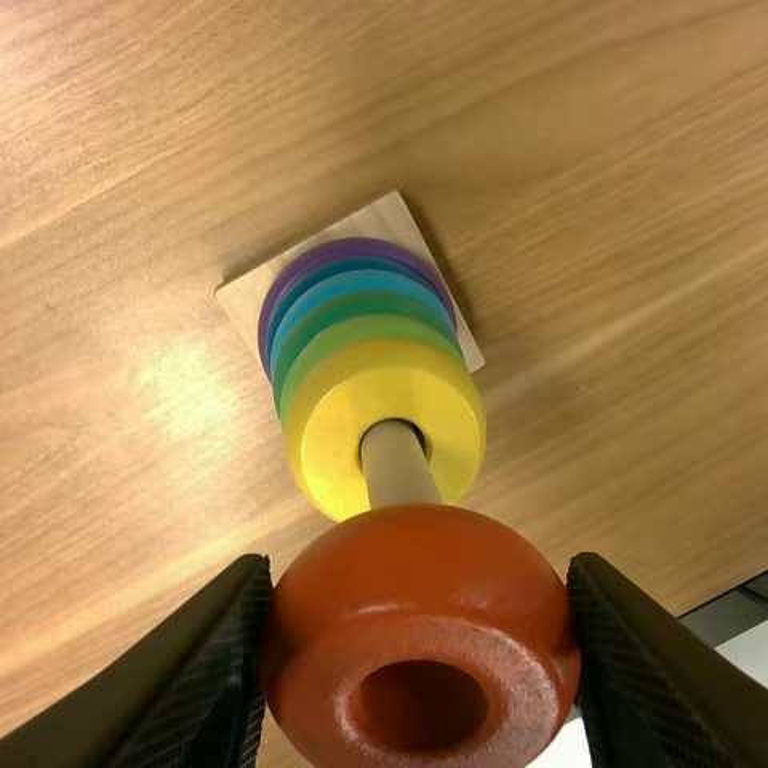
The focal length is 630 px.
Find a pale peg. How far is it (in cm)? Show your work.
Position in the image: (399, 463)
Edge pixels: (364, 472), (425, 459)
Size in the image = √((425 − 364)² + (472 − 459)²) = 62 px
Physical size ≈ 1.3 cm
Depth = focal length × physical size / size in the image = 630 × 1.3 / 62 = 13.2 cm
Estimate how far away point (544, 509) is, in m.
0.328
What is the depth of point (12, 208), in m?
0.241
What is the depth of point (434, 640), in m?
0.077
